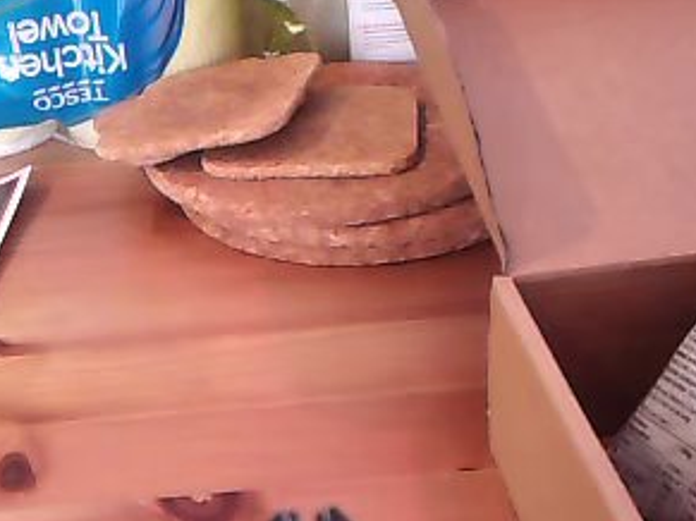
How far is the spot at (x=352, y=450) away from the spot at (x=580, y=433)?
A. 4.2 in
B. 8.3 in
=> A. 4.2 in
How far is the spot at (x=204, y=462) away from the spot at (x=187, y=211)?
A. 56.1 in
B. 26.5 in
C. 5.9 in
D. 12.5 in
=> C. 5.9 in
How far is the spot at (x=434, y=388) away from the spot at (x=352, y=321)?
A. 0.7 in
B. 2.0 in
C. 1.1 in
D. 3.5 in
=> B. 2.0 in
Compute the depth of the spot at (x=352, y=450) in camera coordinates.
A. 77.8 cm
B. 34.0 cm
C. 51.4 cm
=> B. 34.0 cm
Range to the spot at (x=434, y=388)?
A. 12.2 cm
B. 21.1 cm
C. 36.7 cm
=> C. 36.7 cm
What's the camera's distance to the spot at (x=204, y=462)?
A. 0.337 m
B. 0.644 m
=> A. 0.337 m
